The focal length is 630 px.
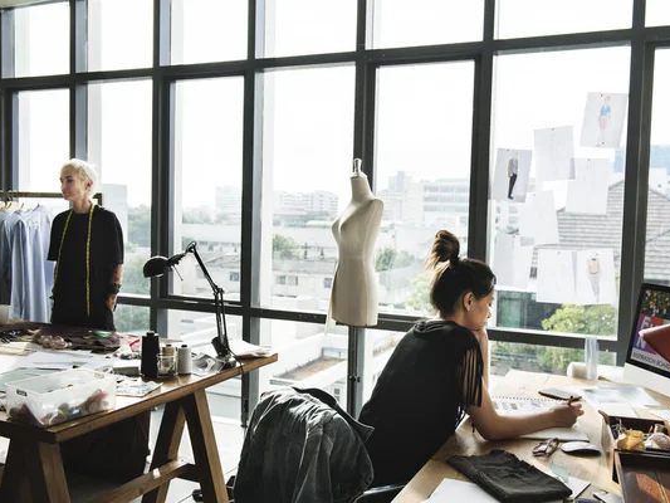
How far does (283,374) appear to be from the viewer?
4118 mm

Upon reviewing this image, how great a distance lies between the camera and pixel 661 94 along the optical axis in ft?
10.0

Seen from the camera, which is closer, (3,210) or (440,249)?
(440,249)

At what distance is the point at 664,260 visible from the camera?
121 inches

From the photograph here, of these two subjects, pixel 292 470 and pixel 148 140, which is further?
pixel 148 140

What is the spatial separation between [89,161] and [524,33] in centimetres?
311

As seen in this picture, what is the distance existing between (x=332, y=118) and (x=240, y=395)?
6.15 ft

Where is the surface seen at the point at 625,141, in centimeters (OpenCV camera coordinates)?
(144, -54, 310)

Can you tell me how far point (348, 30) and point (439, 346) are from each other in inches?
95.7

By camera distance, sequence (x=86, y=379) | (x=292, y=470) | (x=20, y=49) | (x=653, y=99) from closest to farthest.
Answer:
(x=292, y=470) < (x=86, y=379) < (x=653, y=99) < (x=20, y=49)

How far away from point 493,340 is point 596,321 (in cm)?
53

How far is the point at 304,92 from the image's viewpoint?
395 centimetres

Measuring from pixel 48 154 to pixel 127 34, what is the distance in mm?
1122

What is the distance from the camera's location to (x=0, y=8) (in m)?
4.78

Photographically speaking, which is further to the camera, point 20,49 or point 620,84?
point 20,49

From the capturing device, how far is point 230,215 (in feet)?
13.7

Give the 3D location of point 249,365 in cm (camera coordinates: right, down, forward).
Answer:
(-35, 46, 260)

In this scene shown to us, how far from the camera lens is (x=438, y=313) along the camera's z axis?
84.6 inches

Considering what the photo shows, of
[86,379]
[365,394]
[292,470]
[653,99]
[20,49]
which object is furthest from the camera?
[20,49]

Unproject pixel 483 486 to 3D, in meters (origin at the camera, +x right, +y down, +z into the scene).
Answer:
(0.35, 0.55, 1.47)

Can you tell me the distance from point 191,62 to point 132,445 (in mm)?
2568

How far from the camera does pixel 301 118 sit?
3.96 meters

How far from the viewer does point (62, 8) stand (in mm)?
4652
